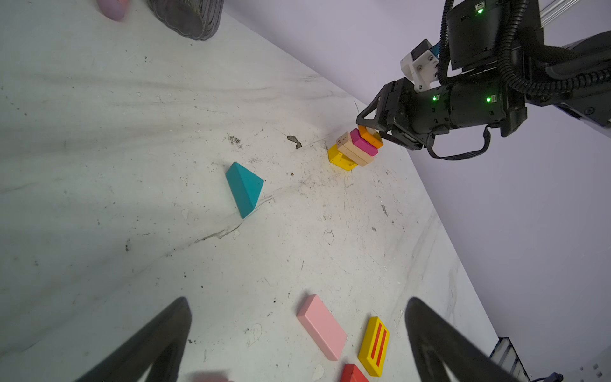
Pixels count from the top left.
What lateral offset separates the teal triangle seen at (245, 182) from the gripper's fingertips? (in cm)
Left by 6.0 cm.
the depth at the teal triangle seen at (245, 182)? (in cm)
24.4 cm.
How far away along the pointing direction is the pink slab seen at (315, 316) from the gripper fingertips? (in cm)
9.3 cm.
Before grasping the pink slab seen at (315, 316), what lateral and vertical alignment move is needed? (in cm)
Right by 1.9 cm, down by 13.9 cm.
Must the end effector translate rightward to align with the yellow base block seen at (372, 354)?
Yes.
What is the forward (approach-axis) distance from the jaw tips to the yellow base block seen at (372, 354)? (in cm)
8.8 cm.
